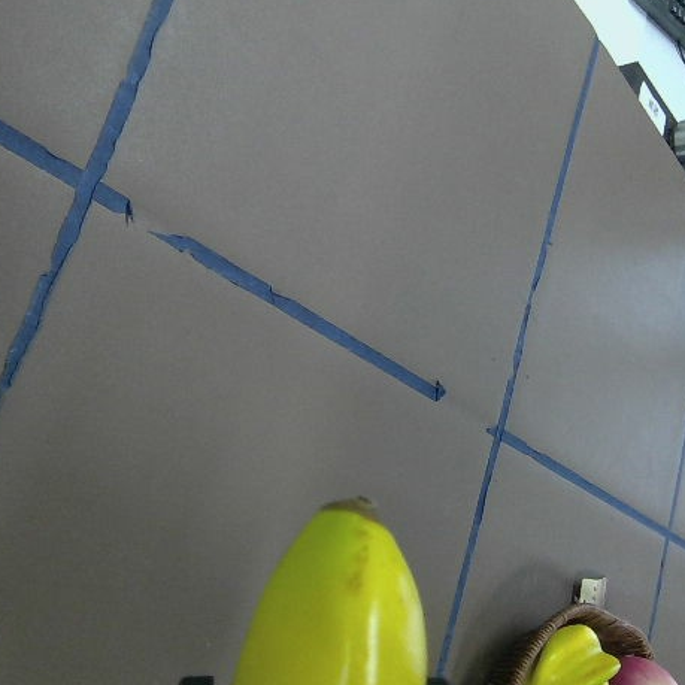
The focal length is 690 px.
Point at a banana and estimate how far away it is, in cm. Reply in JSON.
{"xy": [335, 630], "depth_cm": 14.0}
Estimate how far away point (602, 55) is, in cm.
66.9
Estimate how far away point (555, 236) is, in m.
0.621
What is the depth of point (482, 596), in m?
0.564
